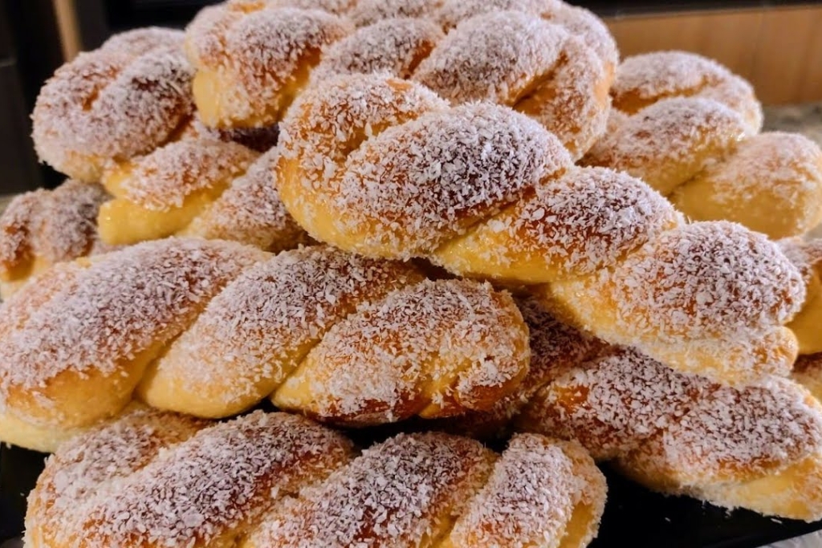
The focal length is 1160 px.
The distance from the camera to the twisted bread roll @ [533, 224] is 31.0 cm.
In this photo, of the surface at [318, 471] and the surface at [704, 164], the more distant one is the surface at [704, 164].
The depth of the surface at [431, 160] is 30.8 cm.
